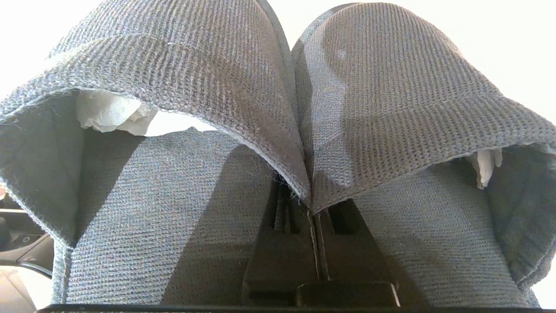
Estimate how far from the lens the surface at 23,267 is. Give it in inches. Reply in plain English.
The range from the camera to the surface at 23,267 is 9.1 in.
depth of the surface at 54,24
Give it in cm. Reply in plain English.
The camera is separated from the surface at 54,24 by 38.1 cm.
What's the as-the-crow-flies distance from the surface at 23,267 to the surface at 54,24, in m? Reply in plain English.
Between the surface at 23,267 and the surface at 54,24, the distance is 0.329 m.
